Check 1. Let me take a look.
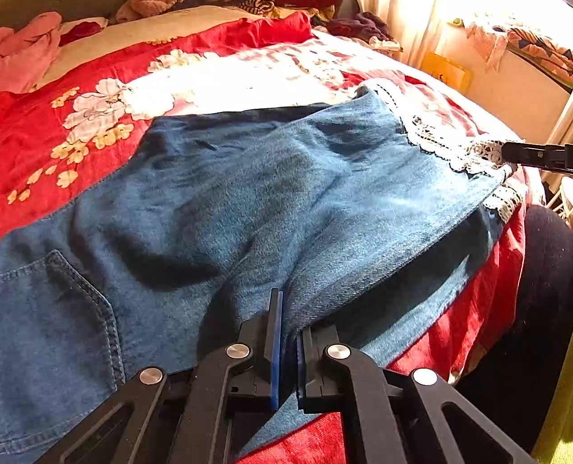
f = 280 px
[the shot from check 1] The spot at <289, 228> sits 151mm from the camera.
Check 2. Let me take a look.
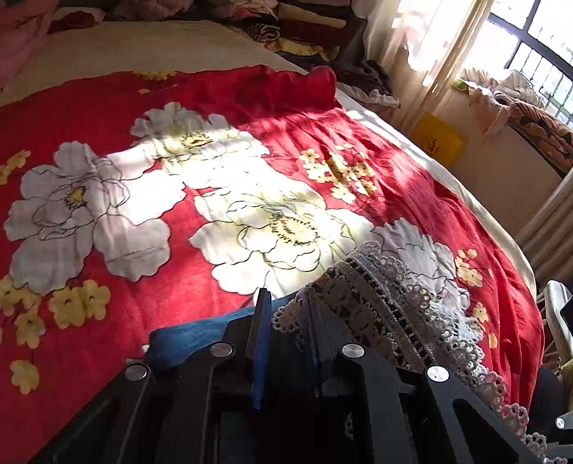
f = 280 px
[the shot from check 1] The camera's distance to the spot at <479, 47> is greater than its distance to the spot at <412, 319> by 875mm.
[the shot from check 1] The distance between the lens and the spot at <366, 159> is 215mm.
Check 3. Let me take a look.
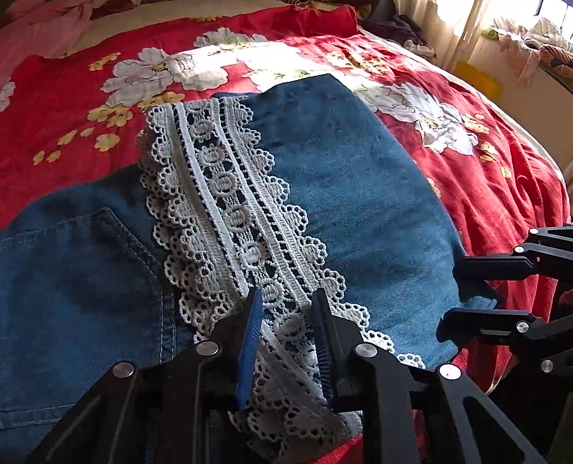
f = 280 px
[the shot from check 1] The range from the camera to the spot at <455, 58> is 1190mm.
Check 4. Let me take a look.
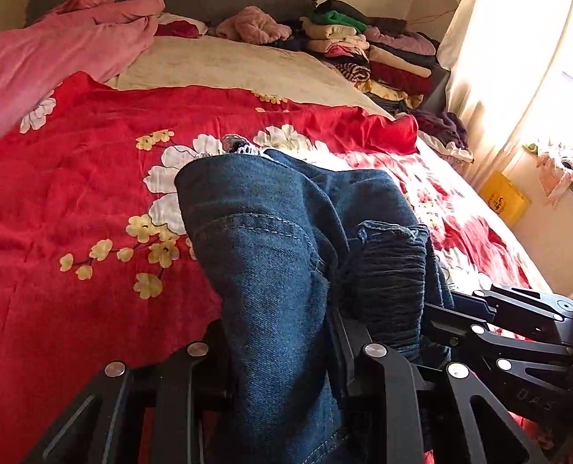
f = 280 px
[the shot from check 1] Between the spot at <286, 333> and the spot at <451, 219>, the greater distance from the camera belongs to the spot at <451, 219>.
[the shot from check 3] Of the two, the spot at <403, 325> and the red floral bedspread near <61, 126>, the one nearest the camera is the spot at <403, 325>.
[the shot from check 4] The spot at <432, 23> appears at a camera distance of 1493mm.
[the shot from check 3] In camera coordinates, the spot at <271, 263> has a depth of 126mm.
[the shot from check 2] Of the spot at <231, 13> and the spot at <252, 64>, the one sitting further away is the spot at <231, 13>.
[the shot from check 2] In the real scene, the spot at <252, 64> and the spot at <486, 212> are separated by 690mm, point to point.
